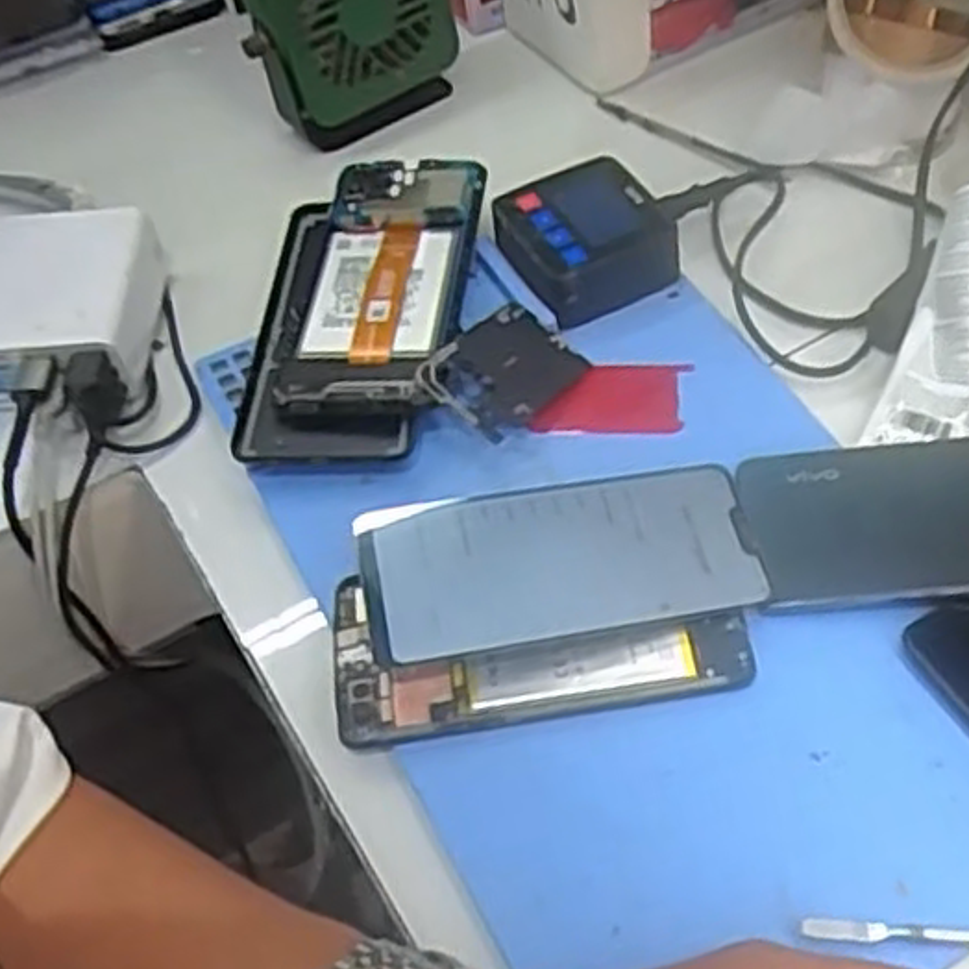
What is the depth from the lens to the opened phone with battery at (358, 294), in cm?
52.1
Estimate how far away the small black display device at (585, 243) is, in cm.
54.7
